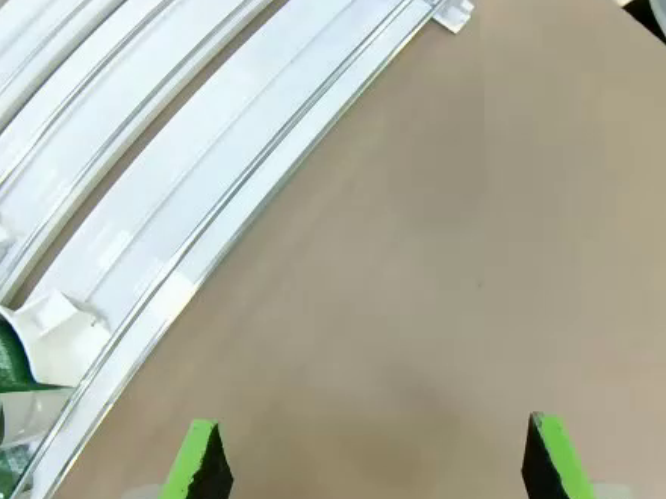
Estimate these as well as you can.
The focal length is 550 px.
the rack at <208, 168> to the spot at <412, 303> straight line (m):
0.116
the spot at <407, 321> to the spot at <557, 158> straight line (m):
0.122
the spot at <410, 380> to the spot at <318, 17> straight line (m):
0.193
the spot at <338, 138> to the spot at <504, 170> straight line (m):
0.088
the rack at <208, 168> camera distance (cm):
25.4
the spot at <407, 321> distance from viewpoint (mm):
253
